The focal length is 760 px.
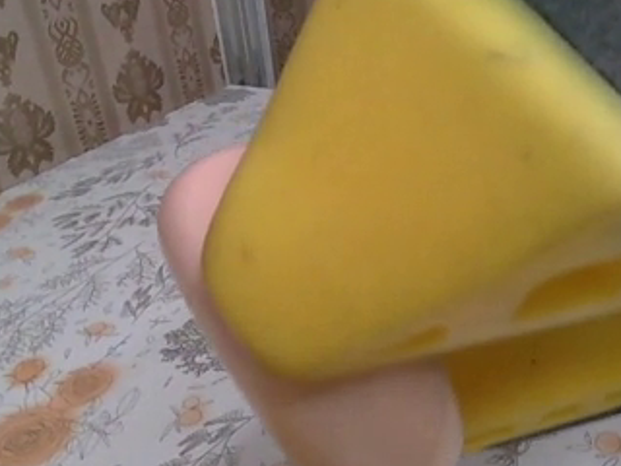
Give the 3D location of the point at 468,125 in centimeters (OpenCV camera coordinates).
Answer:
(1.1, -0.7, 5.2)

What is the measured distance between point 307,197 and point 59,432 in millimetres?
336

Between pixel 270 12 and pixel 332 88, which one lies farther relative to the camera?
pixel 270 12

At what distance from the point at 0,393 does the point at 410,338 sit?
0.379 meters

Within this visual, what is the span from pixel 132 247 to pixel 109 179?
133mm

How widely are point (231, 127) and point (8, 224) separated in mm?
227

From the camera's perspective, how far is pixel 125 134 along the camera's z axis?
0.734 m

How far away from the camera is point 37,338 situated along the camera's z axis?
43.7cm

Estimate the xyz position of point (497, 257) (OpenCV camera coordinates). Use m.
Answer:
(0.013, 0.002, 0.052)

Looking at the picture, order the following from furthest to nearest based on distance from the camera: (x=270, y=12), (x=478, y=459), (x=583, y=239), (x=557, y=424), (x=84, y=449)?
(x=270, y=12)
(x=84, y=449)
(x=478, y=459)
(x=557, y=424)
(x=583, y=239)

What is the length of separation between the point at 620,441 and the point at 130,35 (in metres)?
0.620

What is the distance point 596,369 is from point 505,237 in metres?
0.071

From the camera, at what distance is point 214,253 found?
7.0cm

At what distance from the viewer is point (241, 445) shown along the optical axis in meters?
0.337

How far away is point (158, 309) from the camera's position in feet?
1.471

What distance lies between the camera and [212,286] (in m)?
0.071

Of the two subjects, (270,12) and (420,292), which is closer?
(420,292)

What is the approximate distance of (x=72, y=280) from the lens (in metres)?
0.492

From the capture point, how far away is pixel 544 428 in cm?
11.2

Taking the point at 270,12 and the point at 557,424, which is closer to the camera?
the point at 557,424

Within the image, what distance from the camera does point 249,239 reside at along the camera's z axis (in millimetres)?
67

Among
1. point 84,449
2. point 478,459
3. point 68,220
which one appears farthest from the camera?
point 68,220

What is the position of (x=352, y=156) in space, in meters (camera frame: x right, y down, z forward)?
(0.003, -0.006, 0.059)
